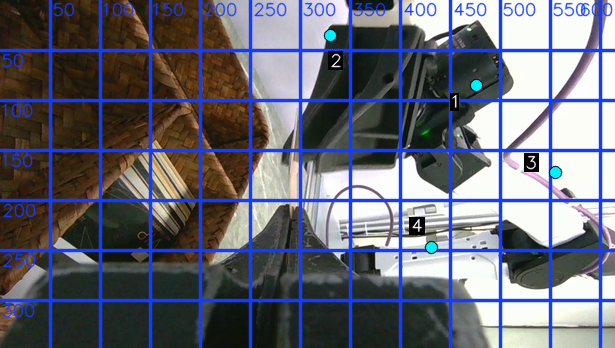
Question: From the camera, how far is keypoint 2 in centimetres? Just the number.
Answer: 24.2

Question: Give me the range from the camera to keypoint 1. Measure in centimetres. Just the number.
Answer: 27.8

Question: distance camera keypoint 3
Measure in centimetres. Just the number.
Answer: 71.3

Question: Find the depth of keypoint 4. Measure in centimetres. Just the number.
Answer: 50.7

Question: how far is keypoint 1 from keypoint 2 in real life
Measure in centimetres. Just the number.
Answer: 14.2

